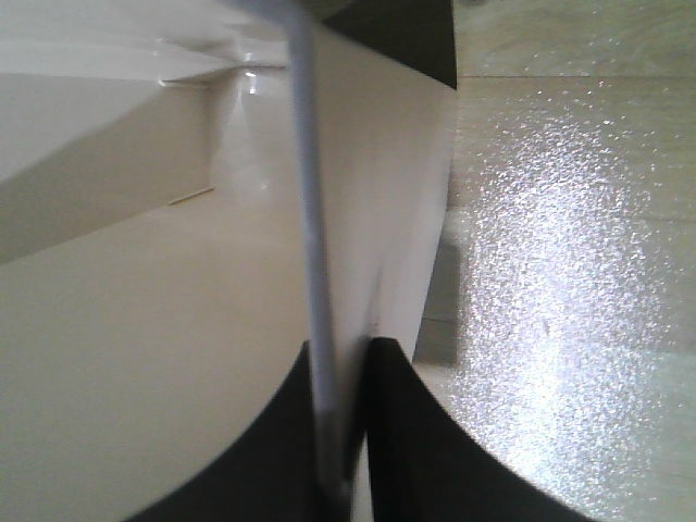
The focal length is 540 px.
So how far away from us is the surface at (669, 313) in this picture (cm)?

approximately 51.6 cm

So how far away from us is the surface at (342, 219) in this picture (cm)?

approximately 8.5 cm

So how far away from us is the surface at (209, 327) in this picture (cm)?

approximately 35.2 cm

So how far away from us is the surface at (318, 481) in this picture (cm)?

approximately 7.2 cm

